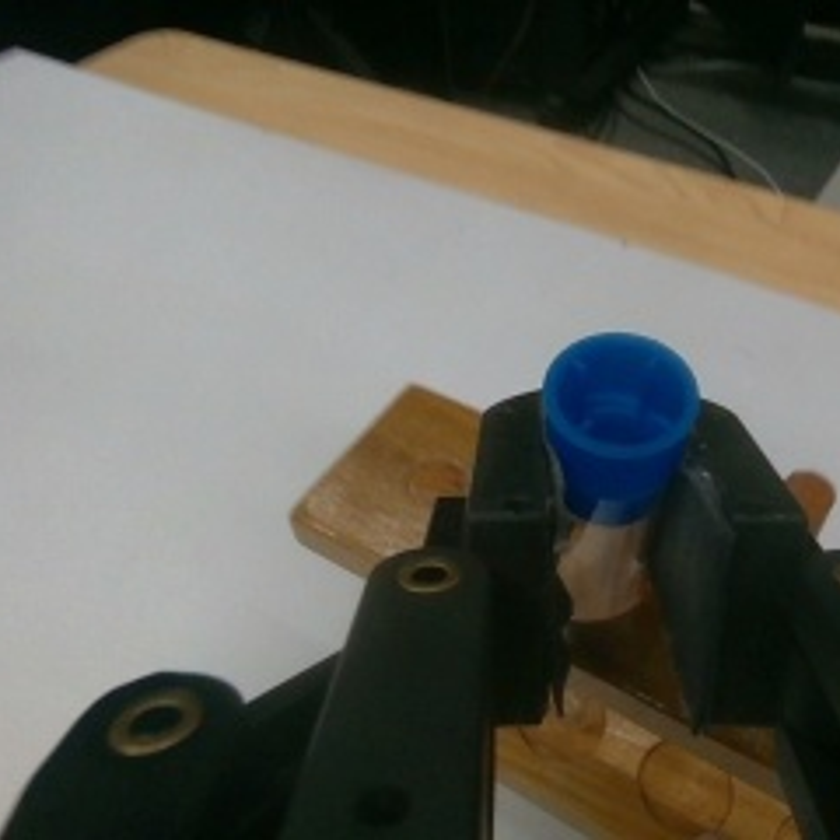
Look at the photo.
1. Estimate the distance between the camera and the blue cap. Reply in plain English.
The photo places the blue cap at a depth of 7.4cm.
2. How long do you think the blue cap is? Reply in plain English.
Measured along its longest side, the blue cap is about 1.9cm.
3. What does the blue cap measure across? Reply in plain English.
The estimated width of the blue cap is 1.3cm.
